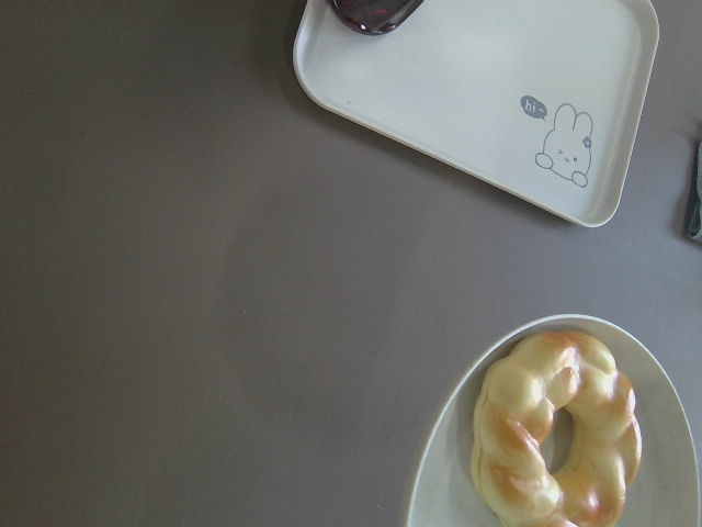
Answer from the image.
which is deeper the point at x=292, y=485 or the point at x=698, y=35
The point at x=698, y=35, I'd say.
Estimate depth: the point at x=441, y=187. Report lengths in centimetres.
The camera is 39.2 centimetres from the point at x=441, y=187.
Checking: how far is the point at x=69, y=153 from my camera right now? Report lengths in centimetres.
It's about 29.8 centimetres away.
which is nearer, the point at x=78, y=163 or the point at x=590, y=143
I'd say the point at x=78, y=163.
what depth is the point at x=577, y=271 at
Report lengths in centimetres.
It's roughly 44.4 centimetres from the lens.
